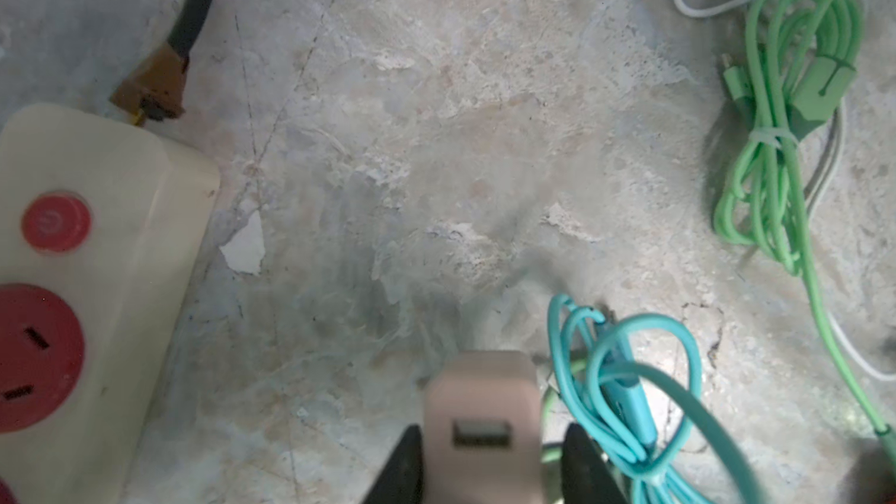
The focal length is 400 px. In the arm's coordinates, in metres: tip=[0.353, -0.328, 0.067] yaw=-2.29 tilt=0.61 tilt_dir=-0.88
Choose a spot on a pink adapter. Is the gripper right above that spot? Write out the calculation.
Pink adapter: pixel (479, 396)
Where the gripper would land: (493, 437)
Error right in the image ≈ -0.005 m
Error up in the image ≈ 0.014 m
Image right, in the arm's axes = (cos(yaw), sin(yaw)) = (cos(-2.29), sin(-2.29)) = (-0.659, -0.752)
Image up, in the arm's axes = (-sin(yaw), cos(yaw)) = (0.752, -0.659)
Move = error right * image right + error up * image up = -0.005 * (-0.659, -0.752) + 0.014 * (0.752, -0.659) = (0.014, -0.005) m
Goal = tip + move = (0.353, -0.328) + (0.014, -0.005) = (0.367, -0.333) m
Length of the move = sqrt(0.014^2 + (-0.005)^2) = 0.015 m
Lined up (within 0.02 m)? 0.015 < 0.02, so yes
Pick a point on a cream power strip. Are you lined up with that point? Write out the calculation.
Cream power strip: pixel (54, 278)
Where the gripper would land: (493, 437)
Error right in the image ≈ -0.120 m
Error up in the image ≈ 0.036 m
Image right, in the arm's axes = (cos(yaw), sin(yaw)) = (cos(-2.29), sin(-2.29)) = (-0.659, -0.752)
Image up, in the arm's axes = (-sin(yaw), cos(yaw)) = (0.752, -0.659)
Move = error right * image right + error up * image up = -0.120 * (-0.659, -0.752) + 0.036 * (0.752, -0.659) = (0.106, 0.067) m
Goal = tip + move = (0.353, -0.328) + (0.106, 0.067) = (0.459, -0.261) m
Length of the move = sqrt(0.106^2 + 0.067^2) = 0.125 m
Lined up (within 0.02 m)? 0.125 >= 0.02, so no
